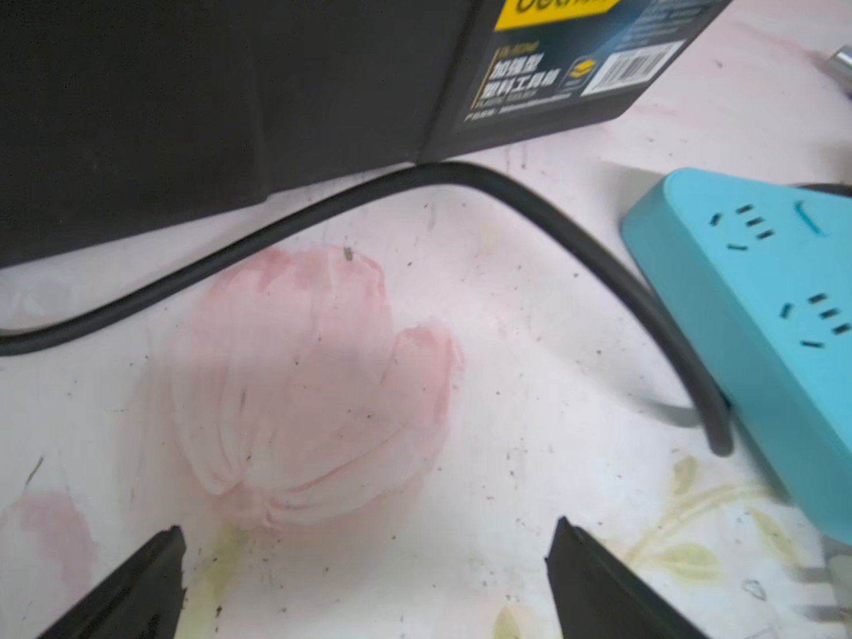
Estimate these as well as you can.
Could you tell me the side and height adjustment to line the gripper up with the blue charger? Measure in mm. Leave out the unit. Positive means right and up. (166, 35)
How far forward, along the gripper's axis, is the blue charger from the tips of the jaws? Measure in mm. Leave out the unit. 79
